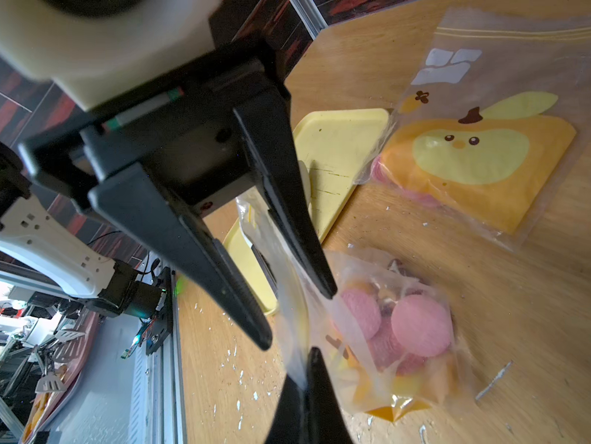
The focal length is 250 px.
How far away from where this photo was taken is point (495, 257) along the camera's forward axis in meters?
0.182

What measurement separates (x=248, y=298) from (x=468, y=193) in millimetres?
194

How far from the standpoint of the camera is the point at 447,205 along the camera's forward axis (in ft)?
0.733

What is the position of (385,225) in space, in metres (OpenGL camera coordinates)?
(0.096, -0.003, -0.261)

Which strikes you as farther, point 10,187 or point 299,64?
point 299,64

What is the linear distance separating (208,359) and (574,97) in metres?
0.479

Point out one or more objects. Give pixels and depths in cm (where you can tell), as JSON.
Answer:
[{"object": "cookies", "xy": [421, 326], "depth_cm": 17.3}, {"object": "clear resealable bag", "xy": [384, 346]}]

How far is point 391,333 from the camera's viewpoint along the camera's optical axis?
0.184 meters

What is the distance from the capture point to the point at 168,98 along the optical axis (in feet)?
0.302

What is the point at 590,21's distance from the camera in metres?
0.210

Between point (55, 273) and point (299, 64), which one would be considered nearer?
point (55, 273)

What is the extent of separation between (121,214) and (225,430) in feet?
0.977

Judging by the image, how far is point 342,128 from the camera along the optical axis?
15.57 inches

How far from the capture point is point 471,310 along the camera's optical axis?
178 mm

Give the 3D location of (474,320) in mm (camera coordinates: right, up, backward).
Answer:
(128, -66, -174)

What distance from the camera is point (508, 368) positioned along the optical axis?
0.152 metres

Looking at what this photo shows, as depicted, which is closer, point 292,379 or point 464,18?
point 292,379

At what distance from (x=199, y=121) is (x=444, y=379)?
0.203 m
